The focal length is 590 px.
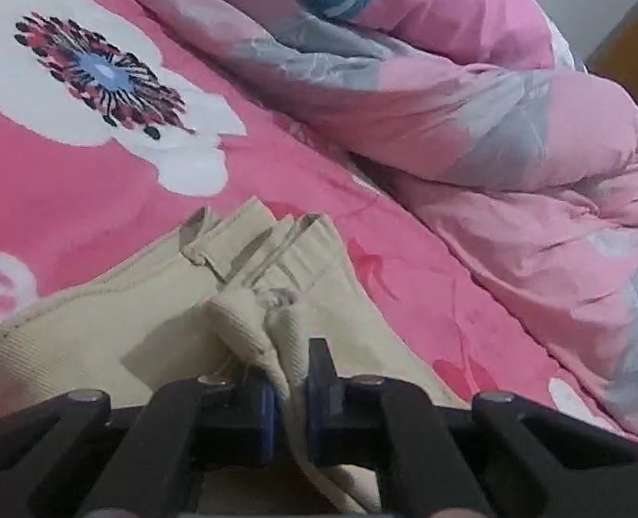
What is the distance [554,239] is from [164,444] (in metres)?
0.712

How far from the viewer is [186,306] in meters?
0.170

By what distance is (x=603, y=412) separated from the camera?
0.677 metres

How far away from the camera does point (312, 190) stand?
1.608 ft

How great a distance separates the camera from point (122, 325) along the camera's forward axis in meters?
0.142

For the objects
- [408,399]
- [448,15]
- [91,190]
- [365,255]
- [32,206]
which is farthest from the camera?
[448,15]

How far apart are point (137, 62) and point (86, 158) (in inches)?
6.90

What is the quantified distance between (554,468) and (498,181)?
2.161ft

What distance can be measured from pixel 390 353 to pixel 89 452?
5.98 inches

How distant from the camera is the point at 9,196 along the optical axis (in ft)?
0.651

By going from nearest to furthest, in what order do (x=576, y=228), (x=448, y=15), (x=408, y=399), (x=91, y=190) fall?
1. (x=408, y=399)
2. (x=91, y=190)
3. (x=448, y=15)
4. (x=576, y=228)

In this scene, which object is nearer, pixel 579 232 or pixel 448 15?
pixel 448 15

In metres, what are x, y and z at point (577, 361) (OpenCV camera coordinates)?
(0.318, 0.129, 0.672)

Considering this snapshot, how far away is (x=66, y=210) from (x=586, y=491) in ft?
0.692

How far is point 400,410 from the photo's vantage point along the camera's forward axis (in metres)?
0.097

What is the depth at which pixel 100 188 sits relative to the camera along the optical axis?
0.253m

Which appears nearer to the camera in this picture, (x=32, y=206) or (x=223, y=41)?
(x=32, y=206)

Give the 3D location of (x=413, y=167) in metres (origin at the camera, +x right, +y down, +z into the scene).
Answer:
(0.108, -0.103, 0.662)

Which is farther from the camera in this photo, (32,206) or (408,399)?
(32,206)

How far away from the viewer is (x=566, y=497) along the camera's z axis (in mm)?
67

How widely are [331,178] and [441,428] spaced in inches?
17.87

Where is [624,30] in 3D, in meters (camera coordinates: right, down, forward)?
(1.402, -1.002, 2.274)

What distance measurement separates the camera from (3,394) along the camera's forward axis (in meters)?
0.112
